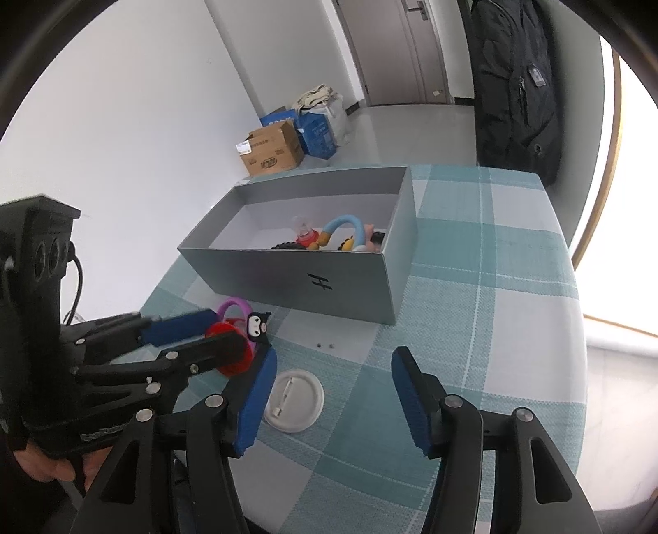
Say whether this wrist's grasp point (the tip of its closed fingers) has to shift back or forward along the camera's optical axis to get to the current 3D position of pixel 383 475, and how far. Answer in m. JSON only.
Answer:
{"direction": "back", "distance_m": 0.027}

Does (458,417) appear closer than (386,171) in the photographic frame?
Yes

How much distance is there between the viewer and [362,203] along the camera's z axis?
20.6 centimetres

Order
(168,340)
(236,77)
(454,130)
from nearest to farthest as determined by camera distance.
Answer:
(168,340), (236,77), (454,130)

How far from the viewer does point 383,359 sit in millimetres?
147

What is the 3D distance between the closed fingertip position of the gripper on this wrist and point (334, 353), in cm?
3.0

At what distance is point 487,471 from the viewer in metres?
0.085

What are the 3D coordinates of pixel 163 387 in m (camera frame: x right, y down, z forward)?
(-0.074, 0.044, 0.083)

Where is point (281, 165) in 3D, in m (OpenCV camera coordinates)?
(-0.261, -0.569, 1.097)

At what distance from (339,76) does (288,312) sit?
242.6cm

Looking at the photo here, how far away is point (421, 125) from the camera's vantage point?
4.780 feet

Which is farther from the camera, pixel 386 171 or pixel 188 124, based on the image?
pixel 188 124

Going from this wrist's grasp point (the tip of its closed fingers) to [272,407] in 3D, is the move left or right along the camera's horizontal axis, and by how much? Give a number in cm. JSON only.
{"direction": "left", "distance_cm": 4.1}

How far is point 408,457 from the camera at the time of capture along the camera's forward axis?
0.105 metres

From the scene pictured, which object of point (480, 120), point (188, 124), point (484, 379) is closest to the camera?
point (484, 379)

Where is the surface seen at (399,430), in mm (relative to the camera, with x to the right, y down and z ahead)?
(34, 78, 117)

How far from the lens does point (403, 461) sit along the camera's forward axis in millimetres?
105

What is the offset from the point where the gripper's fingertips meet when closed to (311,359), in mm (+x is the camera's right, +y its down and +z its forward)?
(-17, 12, 31)

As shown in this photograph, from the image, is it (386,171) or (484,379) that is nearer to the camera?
(484,379)

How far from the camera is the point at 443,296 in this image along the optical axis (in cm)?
16.1

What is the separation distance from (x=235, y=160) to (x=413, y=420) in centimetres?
134.8

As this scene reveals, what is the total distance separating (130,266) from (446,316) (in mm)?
1105

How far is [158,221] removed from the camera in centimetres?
85.8

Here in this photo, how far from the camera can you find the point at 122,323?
0.128m

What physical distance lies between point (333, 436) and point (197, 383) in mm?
118

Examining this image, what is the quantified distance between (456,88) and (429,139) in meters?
1.039

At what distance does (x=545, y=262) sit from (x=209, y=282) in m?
0.289
